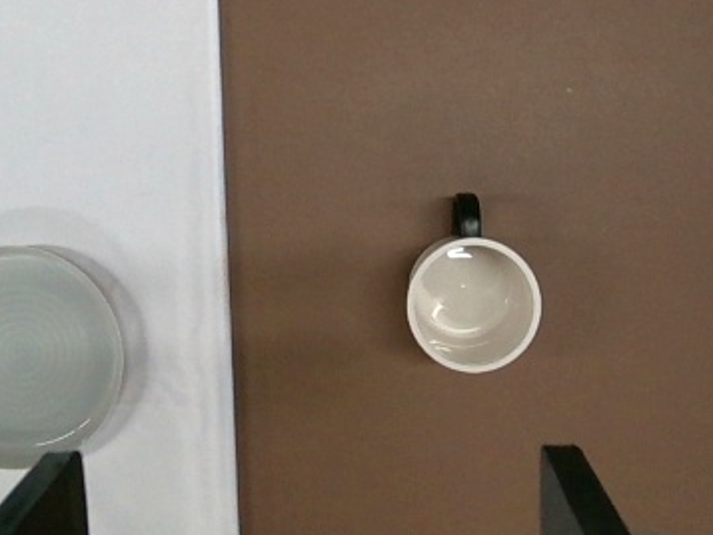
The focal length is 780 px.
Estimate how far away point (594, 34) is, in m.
0.617
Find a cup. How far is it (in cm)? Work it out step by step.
Pixel: (472, 288)
Opposite edges: (429, 246), (514, 357)
Span in pixels = sqrt((514 - 429)^2 + (357 - 246)^2) = 140 px
Actual span ≈ 10.0 cm
Depth = focal length * actual span / span in pixels = 780 * 10.0 / 140 = 55.7 cm
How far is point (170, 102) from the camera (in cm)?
63.1
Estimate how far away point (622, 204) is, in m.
0.618
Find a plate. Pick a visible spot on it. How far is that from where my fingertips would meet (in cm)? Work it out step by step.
Where the fingertips would meet: pixel (313, 462), depth ≈ 16.4 cm
Plate: pixel (10, 342), depth ≈ 63.6 cm
Forward = object depth - fingertip depth = 63.6 - 16.4 = 47.2 cm
Right of the fingertips ≈ -28.2 cm
Down from the fingertips ≈ 7.4 cm
Total distance = sqrt(forward^2 + right^2 + down^2) = sqrt(47.2^2 + (-28.2)^2 + 7.4^2) = 55.5 cm
